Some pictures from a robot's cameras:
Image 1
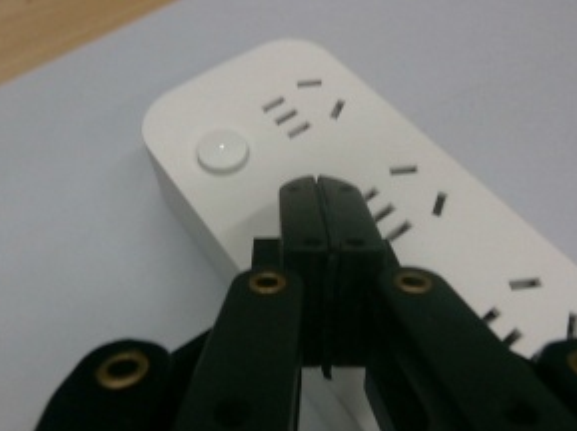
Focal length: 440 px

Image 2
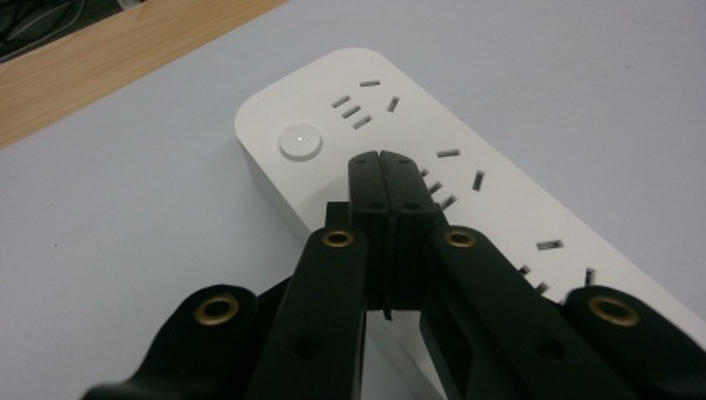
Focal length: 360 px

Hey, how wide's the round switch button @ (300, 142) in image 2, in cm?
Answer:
1.4 centimetres
